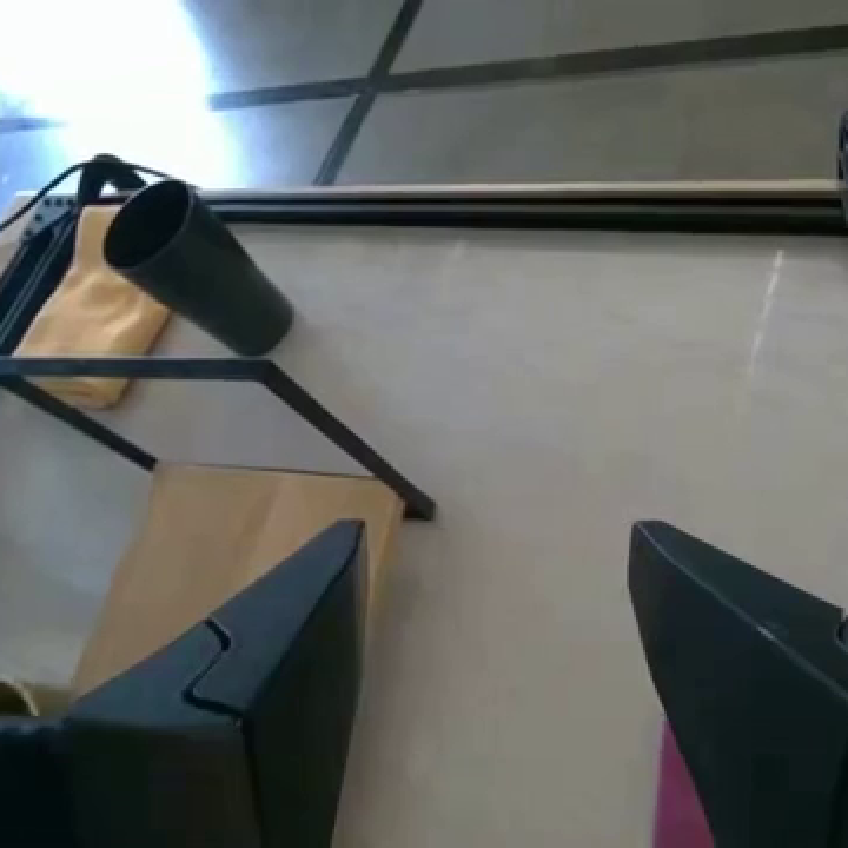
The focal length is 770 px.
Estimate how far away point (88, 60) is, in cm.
317.2
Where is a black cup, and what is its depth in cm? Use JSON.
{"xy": [175, 250], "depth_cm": 49.3}
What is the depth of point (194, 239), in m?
0.500
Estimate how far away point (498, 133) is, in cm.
196.7
